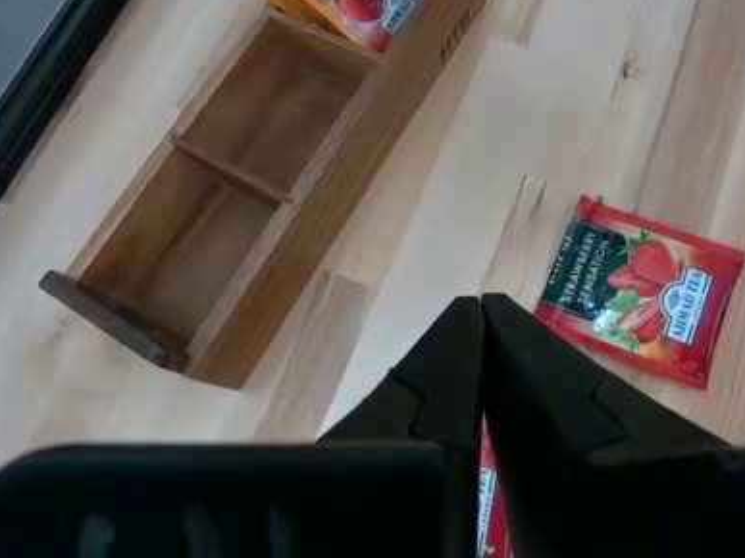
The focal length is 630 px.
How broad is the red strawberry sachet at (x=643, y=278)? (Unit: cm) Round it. ~7 centimeters
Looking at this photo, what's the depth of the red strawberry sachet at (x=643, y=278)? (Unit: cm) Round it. ~27 centimeters
